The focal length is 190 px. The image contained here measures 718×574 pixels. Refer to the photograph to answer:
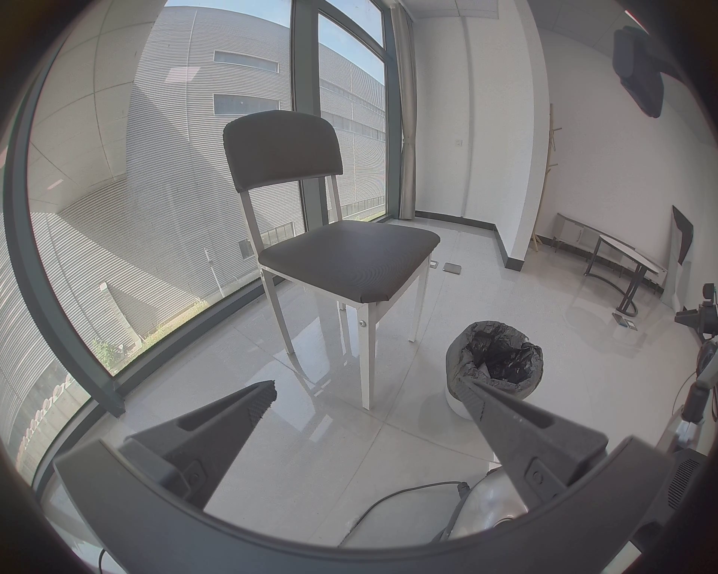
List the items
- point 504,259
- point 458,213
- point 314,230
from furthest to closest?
1. point 458,213
2. point 504,259
3. point 314,230

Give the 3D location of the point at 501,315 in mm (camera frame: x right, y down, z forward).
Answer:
(731, 142, 853)

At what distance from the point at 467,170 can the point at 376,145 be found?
1.165 meters

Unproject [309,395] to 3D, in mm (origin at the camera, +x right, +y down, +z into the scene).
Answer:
(-165, 351, 570)

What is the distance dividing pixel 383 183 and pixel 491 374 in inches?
91.07

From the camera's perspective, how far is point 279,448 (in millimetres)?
421

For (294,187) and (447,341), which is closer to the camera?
(447,341)

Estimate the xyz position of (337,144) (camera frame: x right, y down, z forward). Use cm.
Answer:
(-7.6, -50.6, 57.6)

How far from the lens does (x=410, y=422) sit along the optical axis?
1.614 feet

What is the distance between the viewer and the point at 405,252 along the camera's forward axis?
41.2cm

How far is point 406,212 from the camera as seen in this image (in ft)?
7.708

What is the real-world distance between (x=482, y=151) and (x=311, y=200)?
2.175 meters

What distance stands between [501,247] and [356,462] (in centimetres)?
194.8

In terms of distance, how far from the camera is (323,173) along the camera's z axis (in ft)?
1.860

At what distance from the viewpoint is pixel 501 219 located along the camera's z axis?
1.760 m

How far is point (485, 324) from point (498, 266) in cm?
113.5

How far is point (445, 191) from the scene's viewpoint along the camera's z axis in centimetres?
225.4

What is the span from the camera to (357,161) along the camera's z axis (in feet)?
5.439

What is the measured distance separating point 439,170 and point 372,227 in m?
2.297

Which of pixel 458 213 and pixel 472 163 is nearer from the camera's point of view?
pixel 472 163

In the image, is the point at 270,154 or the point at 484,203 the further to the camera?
the point at 484,203

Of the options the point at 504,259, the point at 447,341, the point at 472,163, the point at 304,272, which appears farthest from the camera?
the point at 472,163

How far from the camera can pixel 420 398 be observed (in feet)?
1.816
